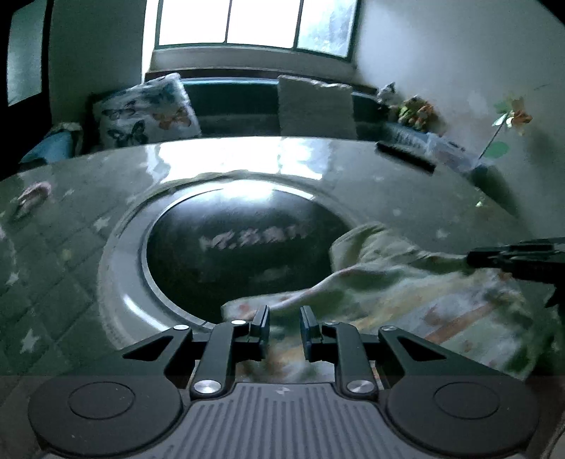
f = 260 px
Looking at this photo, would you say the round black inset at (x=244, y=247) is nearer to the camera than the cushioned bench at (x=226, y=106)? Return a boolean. true
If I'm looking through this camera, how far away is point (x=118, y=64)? I'd say 119.9 cm.
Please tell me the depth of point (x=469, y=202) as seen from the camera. Somewhere near 45.4 cm.
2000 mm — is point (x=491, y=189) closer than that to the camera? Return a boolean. true
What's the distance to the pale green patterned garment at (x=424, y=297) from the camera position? Roughly 19.5 cm.
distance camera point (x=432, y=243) Roughly 30.6 cm.
